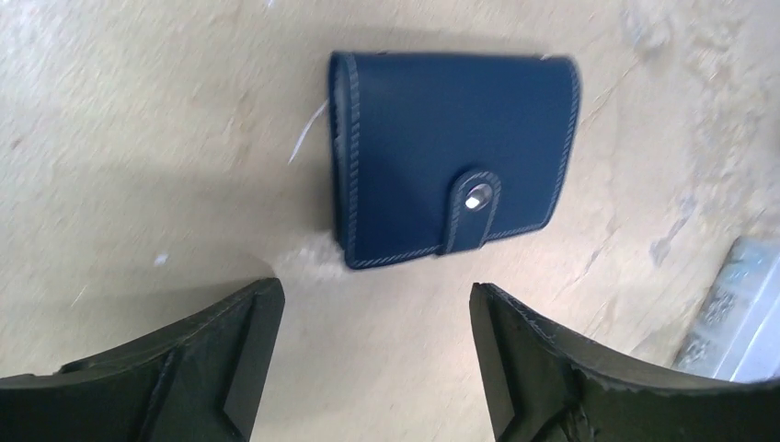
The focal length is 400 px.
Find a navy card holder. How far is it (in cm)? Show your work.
Location: (453, 123)
Endpoints: (454, 53), (454, 251)
Span in the image = 251 - 53 = 198 px
True span ~ 7.4 cm
Depth = focal length * true span / span in the image = 400 * 7.4 / 198 = 14.9 cm
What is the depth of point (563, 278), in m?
0.246
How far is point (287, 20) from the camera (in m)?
0.121
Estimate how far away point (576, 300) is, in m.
0.263
